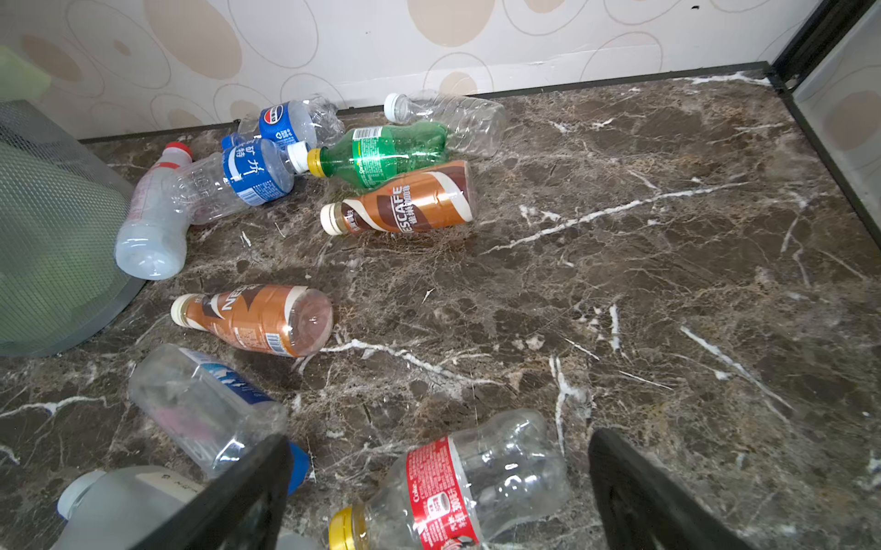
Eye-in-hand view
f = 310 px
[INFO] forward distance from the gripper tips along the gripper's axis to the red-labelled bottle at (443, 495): 4.9 cm
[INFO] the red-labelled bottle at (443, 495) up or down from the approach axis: down
